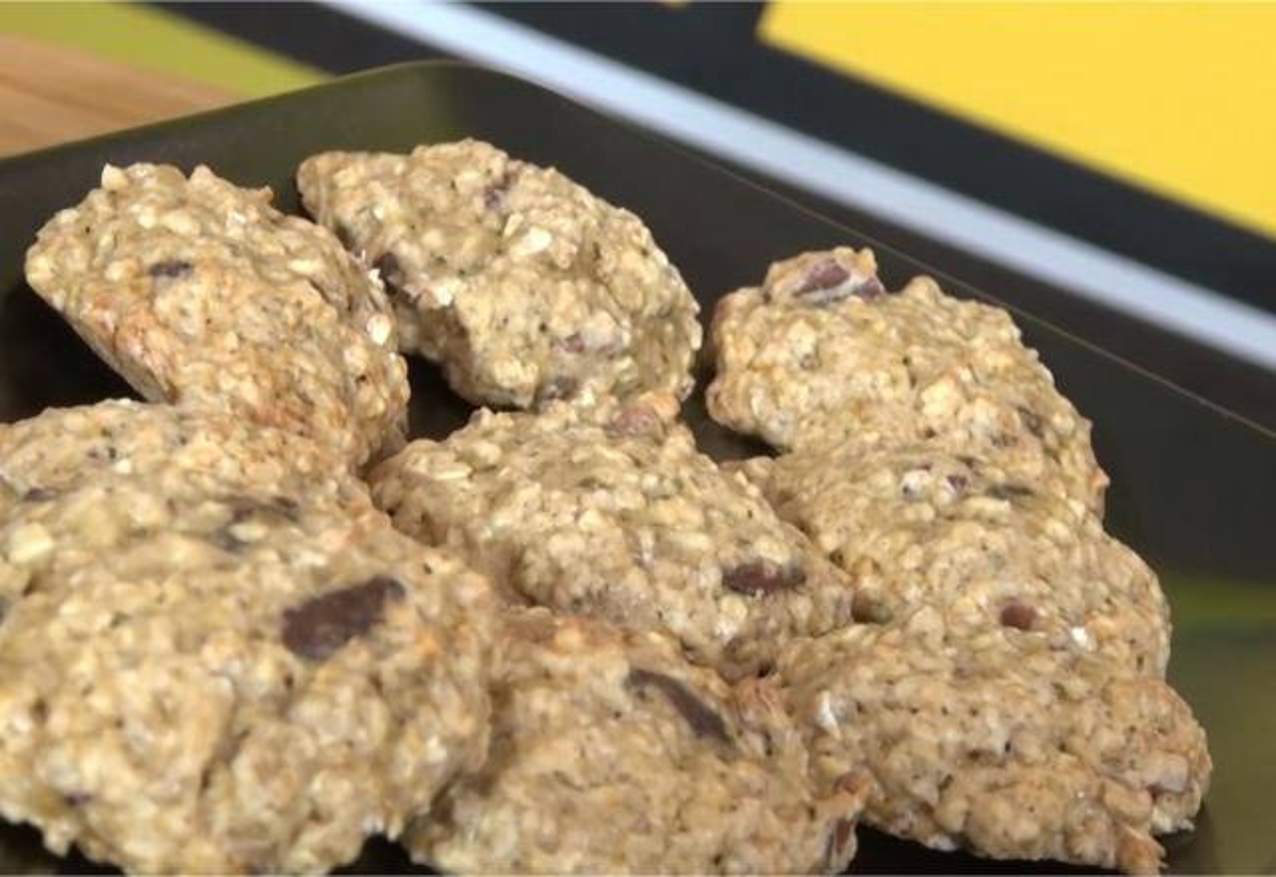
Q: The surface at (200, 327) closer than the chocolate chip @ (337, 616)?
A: no
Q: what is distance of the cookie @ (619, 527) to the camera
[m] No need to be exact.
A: 0.43
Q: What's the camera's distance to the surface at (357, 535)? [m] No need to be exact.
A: 0.39
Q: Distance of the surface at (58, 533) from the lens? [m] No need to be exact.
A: 0.38
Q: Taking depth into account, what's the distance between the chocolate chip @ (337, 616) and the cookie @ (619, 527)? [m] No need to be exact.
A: 0.07
